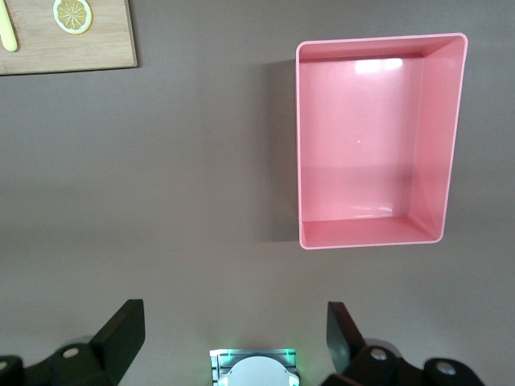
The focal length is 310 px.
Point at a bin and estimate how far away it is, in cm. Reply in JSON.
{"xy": [379, 137], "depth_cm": 56.3}
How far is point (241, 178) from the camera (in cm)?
58.9
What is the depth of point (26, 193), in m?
0.597
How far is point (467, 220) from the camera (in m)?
0.613
